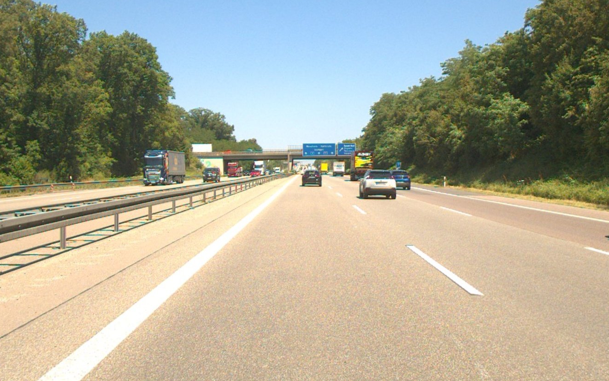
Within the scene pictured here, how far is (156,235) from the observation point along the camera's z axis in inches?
672

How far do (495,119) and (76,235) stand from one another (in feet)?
182

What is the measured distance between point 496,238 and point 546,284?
6868mm

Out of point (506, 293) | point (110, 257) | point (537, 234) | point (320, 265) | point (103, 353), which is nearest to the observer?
point (103, 353)

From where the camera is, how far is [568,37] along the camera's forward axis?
2234 inches

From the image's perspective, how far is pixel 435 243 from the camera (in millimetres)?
15827

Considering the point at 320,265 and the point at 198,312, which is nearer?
the point at 198,312

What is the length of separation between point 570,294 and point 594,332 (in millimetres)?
2265

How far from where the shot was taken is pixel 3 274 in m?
10.8

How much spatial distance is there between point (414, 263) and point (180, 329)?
5965mm

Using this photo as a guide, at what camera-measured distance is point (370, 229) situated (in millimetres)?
19371

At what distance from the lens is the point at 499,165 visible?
67420mm

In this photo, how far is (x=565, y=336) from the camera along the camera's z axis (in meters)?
7.06

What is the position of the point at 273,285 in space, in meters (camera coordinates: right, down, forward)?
(-0.42, 1.19, 9.94)

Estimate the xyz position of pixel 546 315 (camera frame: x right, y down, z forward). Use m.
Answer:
(2.63, 1.28, 8.06)

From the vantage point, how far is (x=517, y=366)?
19.3 ft

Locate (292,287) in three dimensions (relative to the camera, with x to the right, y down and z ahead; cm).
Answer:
(-15, 119, 972)

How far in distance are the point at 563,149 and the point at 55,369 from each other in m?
50.5

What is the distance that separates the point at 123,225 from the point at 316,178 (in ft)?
147

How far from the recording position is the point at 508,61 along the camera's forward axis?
2876 inches

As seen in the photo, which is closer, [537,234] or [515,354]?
[515,354]

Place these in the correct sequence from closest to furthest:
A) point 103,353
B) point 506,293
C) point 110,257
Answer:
1. point 103,353
2. point 506,293
3. point 110,257

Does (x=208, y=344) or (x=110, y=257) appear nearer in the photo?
(x=208, y=344)
